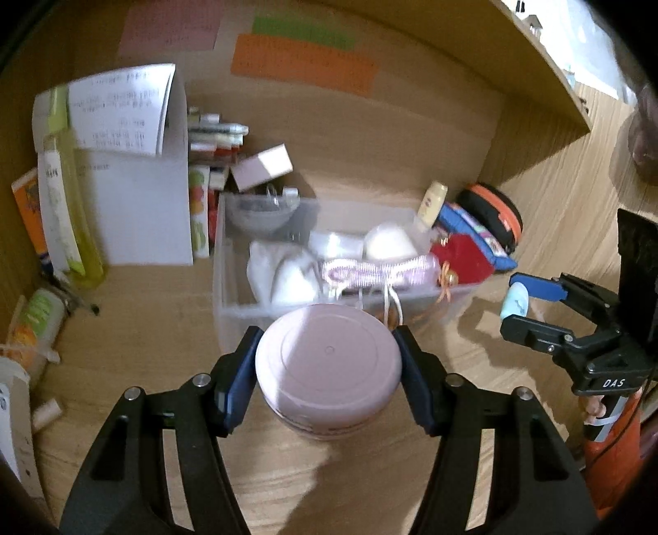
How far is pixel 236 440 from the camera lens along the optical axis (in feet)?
0.454

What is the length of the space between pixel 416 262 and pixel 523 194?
15.01 inches

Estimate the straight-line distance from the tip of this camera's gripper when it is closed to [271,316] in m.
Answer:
0.040

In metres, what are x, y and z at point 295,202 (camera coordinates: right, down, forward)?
(-0.038, -0.072, 0.279)

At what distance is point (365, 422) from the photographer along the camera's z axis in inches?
3.26

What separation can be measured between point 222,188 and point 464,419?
0.275 meters

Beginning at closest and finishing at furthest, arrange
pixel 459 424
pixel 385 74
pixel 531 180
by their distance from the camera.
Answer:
pixel 459 424 < pixel 385 74 < pixel 531 180

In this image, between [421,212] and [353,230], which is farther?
[421,212]

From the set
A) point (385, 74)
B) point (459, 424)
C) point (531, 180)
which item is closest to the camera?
point (459, 424)

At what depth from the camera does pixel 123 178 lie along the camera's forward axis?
0.580 feet

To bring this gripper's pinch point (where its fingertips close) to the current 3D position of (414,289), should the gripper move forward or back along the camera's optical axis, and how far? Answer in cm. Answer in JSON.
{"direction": "forward", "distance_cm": 6.4}

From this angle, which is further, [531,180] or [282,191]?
[531,180]

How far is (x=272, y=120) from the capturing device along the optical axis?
306 millimetres

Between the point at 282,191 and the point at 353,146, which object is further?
the point at 353,146

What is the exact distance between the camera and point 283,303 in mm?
177

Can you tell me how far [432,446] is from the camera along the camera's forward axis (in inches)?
6.24

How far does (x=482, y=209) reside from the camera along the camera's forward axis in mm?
405

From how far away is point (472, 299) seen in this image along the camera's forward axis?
335 millimetres

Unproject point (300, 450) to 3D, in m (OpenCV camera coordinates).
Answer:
(-0.020, 0.131, 0.144)

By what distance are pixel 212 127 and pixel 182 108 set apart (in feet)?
0.253

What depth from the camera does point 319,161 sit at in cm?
36.9

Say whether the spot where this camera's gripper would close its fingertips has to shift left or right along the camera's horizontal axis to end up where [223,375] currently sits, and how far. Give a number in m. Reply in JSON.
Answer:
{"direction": "left", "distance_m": 0.037}

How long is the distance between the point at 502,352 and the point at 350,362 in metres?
0.285

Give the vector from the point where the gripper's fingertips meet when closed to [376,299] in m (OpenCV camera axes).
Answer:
(0.035, -0.011, 0.047)

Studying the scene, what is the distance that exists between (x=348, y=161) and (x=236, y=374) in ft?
1.226

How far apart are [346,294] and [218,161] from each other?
0.183 meters

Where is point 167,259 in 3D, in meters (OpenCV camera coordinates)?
(-0.185, -0.007, 0.249)
